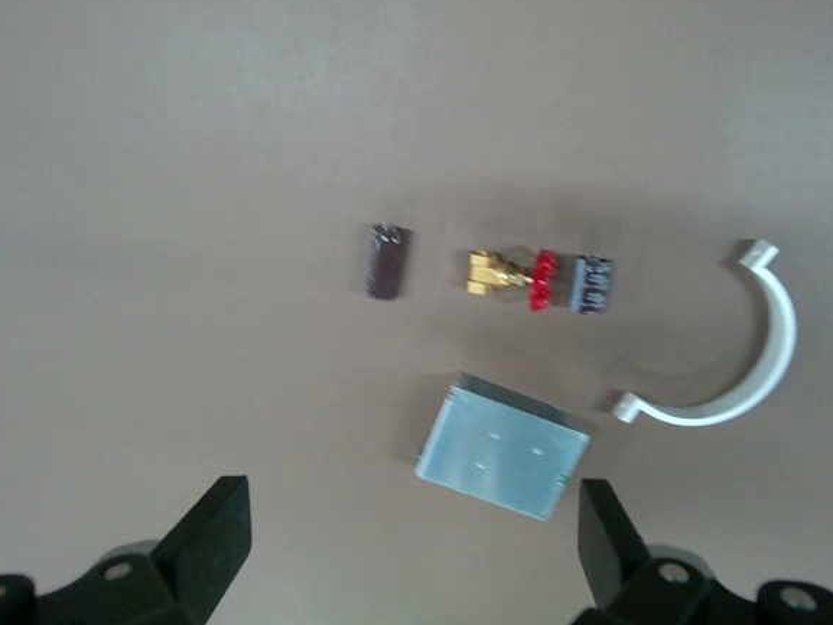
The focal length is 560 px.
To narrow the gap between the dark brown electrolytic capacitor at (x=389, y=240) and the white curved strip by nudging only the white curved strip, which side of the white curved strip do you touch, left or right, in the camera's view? right
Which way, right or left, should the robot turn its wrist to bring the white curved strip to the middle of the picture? right
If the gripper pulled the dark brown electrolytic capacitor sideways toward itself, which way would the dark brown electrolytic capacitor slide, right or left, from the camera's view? right
